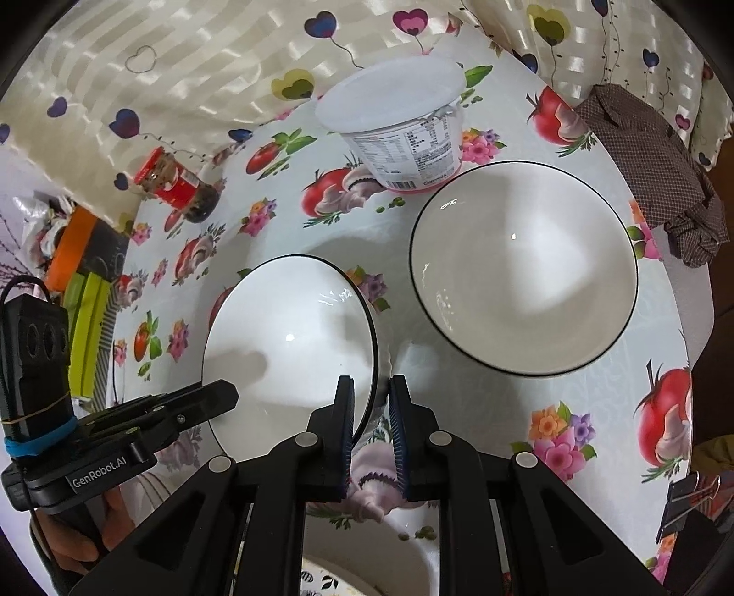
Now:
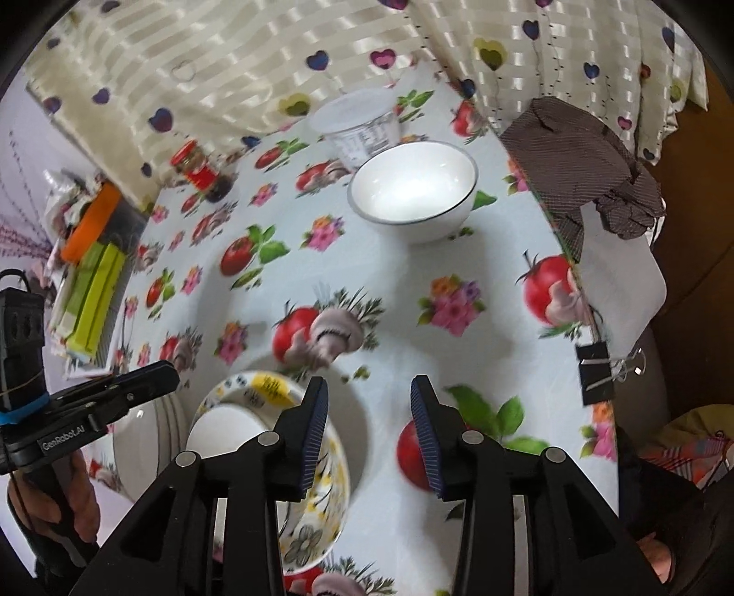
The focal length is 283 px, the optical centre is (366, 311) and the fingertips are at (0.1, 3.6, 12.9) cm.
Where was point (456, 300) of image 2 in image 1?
[562, 445]
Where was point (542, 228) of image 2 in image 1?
[672, 323]
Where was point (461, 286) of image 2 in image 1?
[571, 423]
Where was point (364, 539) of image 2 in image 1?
out of view
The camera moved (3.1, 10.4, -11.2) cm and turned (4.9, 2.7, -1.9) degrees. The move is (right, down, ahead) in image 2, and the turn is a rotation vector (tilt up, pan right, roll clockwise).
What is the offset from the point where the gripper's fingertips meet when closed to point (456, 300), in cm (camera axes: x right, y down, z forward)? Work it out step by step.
Same point in image 1: (562, 445)
Lens distortion: too large to triangulate
Depth by eye: about 23.5 cm
Right of the camera: about 7.8 cm
Down from the camera: about -0.9 cm
From the fingertips = (right, down, depth) - fingertips = (7.8, -0.9, 23.5) - (0.1, 3.6, 12.9) = (7.7, -4.5, 10.6) cm
Would the fingertips close on that exact spot? no
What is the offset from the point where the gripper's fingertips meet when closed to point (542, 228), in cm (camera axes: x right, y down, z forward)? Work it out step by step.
Same point in image 1: (672, 323)
Lens distortion: too large to triangulate
Depth by eye: about 22.2 cm
Right of the camera: about 16.7 cm
Down from the camera: about -7.9 cm
From the fingertips = (right, down, depth) - fingertips = (16.7, -7.9, 22.2) - (0.1, 3.6, 12.9) = (16.6, -11.5, 9.3) cm
Would the fingertips close on that exact spot? no
